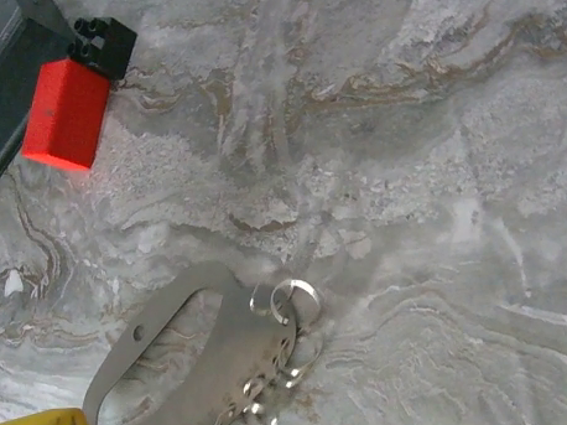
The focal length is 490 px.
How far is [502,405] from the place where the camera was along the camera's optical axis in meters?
0.158

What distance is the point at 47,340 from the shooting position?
12.04 inches

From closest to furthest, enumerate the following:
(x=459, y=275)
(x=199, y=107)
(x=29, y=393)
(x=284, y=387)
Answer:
(x=459, y=275) → (x=284, y=387) → (x=199, y=107) → (x=29, y=393)

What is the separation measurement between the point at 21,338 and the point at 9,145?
14.0cm

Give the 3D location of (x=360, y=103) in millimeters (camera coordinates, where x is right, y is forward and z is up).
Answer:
(35, 218, 49)

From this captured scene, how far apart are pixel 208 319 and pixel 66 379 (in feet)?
0.372

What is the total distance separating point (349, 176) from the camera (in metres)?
0.213

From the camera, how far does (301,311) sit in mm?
211

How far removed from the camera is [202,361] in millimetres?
235

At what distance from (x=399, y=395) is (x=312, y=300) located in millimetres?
54

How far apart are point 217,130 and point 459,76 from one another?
0.127 metres

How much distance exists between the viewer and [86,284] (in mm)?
297

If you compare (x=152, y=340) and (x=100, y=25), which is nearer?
(x=152, y=340)

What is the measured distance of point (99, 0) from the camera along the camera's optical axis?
35.5 cm

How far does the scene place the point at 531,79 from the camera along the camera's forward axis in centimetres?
17.8

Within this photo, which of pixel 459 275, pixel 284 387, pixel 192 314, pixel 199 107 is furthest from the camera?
pixel 199 107

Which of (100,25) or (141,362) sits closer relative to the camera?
(141,362)

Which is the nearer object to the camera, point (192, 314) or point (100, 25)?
point (192, 314)

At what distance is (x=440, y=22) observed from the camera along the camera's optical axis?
20.5 centimetres

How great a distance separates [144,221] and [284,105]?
105mm

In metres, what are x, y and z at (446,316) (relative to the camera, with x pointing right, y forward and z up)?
(0.061, 0.176, -0.039)

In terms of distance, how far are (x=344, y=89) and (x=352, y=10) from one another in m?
0.040

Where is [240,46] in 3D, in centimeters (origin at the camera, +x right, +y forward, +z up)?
(-2.2, 26.8, 8.8)
